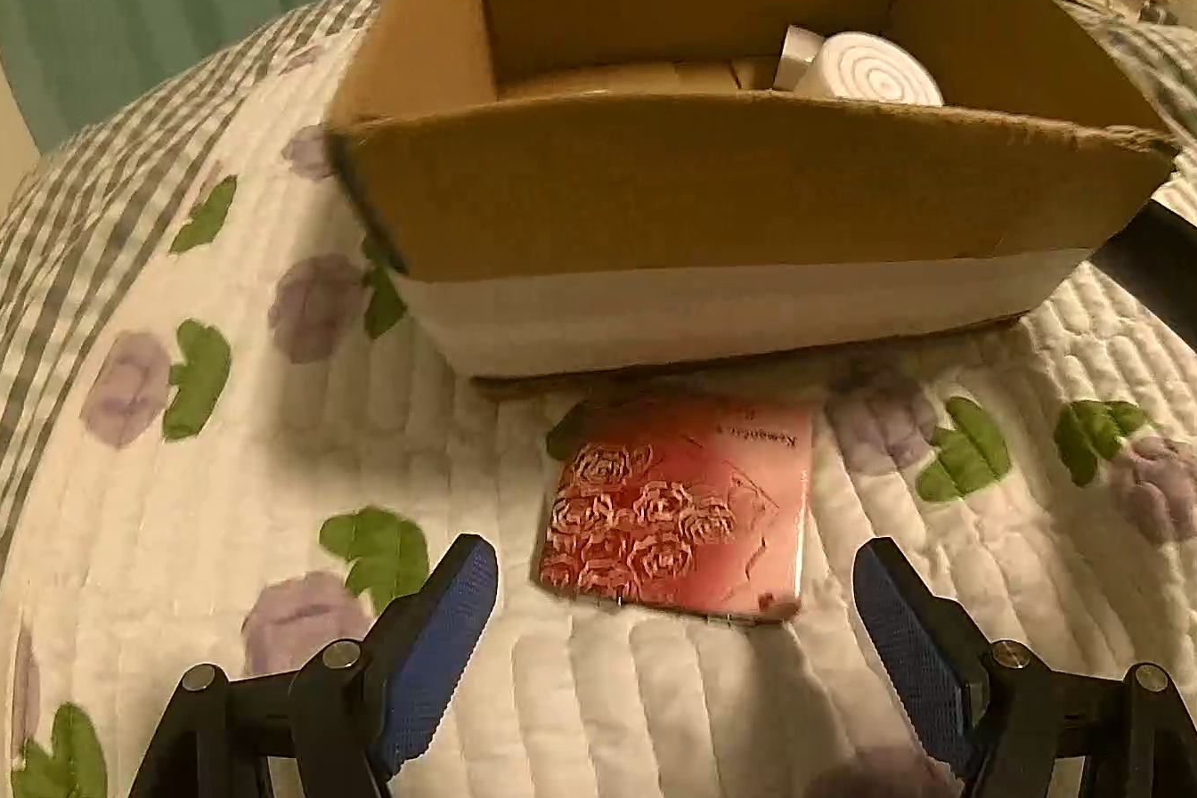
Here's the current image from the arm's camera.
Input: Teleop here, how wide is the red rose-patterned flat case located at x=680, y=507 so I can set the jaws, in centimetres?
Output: About 6.9 centimetres, judging by the image.
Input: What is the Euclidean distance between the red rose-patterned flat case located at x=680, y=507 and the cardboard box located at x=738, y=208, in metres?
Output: Around 0.082 metres, point to point.
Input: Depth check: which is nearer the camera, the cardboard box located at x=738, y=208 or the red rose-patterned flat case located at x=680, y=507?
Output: The cardboard box, I think.
